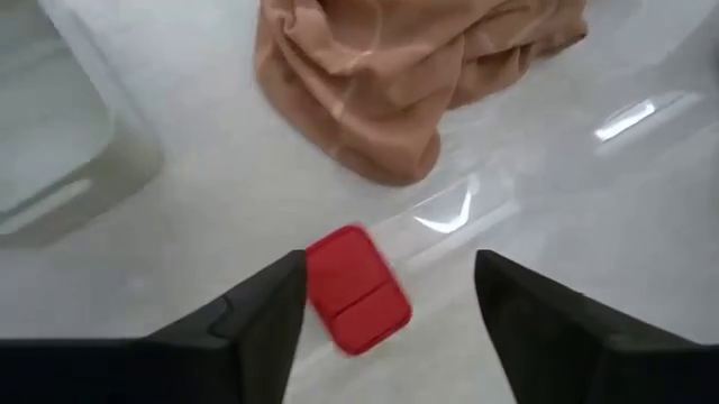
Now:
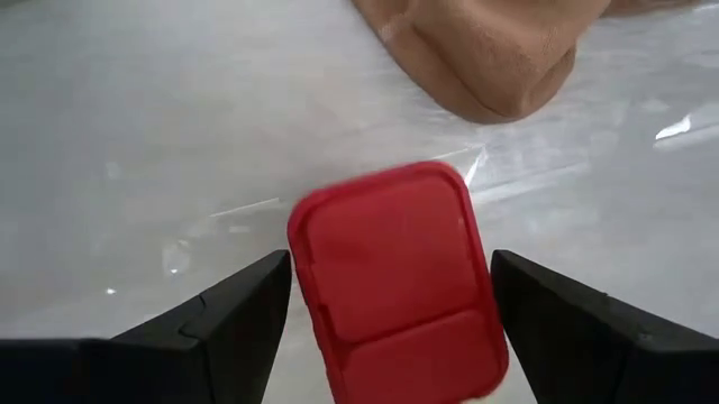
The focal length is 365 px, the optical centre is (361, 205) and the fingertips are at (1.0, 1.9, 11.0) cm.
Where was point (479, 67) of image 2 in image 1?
[386, 160]
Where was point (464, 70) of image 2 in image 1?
[378, 163]
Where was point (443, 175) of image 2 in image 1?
[356, 229]
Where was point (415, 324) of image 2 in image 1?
[364, 296]
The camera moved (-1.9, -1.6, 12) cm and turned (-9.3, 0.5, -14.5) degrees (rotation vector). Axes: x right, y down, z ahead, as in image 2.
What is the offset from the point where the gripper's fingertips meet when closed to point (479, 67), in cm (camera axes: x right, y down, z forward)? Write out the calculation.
In image 1: (386, 160)
Lens distortion: small
With the camera's turn undone = (386, 160) rotated by (9.3, -0.5, 14.5) degrees = (402, 106)
Parallax in x = 402 − 479 = -77 px
Pixels from centre = 402 − 361 = 41 px
Depth = (focal length × move right − pixels from centre × move ahead) / parallax = (365 × (-1.9) − 41 × 12) / (-77) = (-693.5 − 492) / (-77) = -1185.5 / (-77) = 15.4 cm
Right of the camera = (x − centre x) × depth / focal length = (479 − 361) × 15.4 / 365 = 5.0 cm
Down from the camera = (y − centre y) × depth / focal length = (67 − 205) × 15.4 / 365 = -5.8 cm
Offset = (right, down, depth) − fingertips = (5.0, -5.8, 15.4) − (1.0, 1.9, 11.0) = (4.0, -7.7, 4.4) cm
Between the fingers? no
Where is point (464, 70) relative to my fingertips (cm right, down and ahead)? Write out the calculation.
In image 1: (378, 163)
Lens distortion: small
With the camera's turn undone = (378, 163) rotated by (9.3, -0.5, 14.5) degrees = (393, 107)
Parallax in x = 393 − 464 = -71 px
Pixels from centre = 393 − 361 = 32 px
Depth = (focal length × move right − pixels from centre × move ahead) / parallax = (365 × (-1.9) − 32 × 12) / (-71) = (-693.5 − 384) / (-71) = -1077.5 / (-71) = 15.2 cm
Right of the camera = (x − centre x) × depth / focal length = (464 − 361) × 15.2 / 365 = 4.3 cm
Down from the camera = (y − centre y) × depth / focal length = (70 − 205) × 15.2 / 365 = -5.6 cm
Offset = (right, down, depth) − fingertips = (4.3, -5.6, 15.2) − (1.0, 1.9, 11.0) = (3.3, -7.5, 4.2) cm
Between the fingers? no
